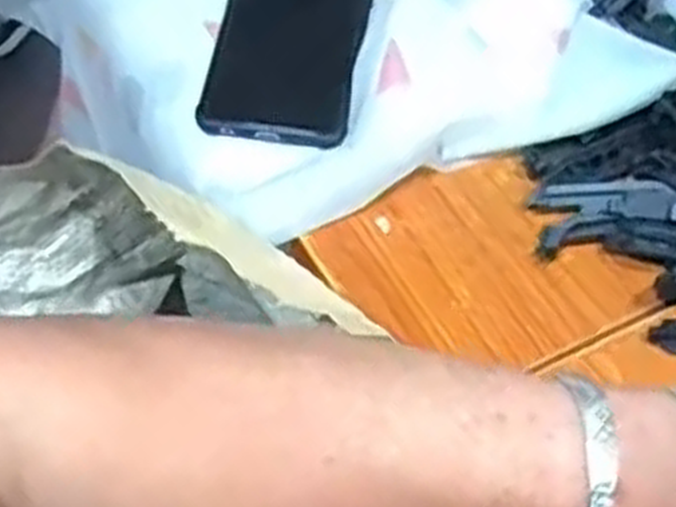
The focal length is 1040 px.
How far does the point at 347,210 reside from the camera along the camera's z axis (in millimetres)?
501

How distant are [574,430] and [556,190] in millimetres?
190

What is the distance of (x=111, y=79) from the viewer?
585mm

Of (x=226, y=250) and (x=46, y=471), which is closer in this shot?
(x=46, y=471)

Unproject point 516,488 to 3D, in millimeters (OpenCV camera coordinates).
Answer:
(56, 74, 319)

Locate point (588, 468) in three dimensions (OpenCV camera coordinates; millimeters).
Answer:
(80, 69, 325)

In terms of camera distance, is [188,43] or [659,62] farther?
[188,43]

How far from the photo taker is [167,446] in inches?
11.28

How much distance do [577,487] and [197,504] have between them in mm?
121

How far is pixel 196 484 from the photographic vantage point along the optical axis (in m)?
0.29

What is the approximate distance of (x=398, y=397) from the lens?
12.35 inches

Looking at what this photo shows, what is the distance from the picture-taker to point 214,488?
294 millimetres

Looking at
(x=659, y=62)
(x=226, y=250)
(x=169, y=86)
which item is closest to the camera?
(x=226, y=250)

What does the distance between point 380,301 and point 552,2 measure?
22.0 centimetres

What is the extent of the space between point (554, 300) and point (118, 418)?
0.25m

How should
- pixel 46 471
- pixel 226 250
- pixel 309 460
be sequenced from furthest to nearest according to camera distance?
pixel 226 250
pixel 309 460
pixel 46 471

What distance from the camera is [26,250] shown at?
51.9cm

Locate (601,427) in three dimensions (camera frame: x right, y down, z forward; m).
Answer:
(0.086, 0.057, 0.331)

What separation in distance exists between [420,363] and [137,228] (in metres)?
0.25

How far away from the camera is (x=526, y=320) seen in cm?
47.0

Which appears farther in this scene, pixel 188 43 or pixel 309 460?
pixel 188 43

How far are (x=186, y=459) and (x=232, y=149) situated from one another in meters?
0.26

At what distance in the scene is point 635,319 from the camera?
46.6cm
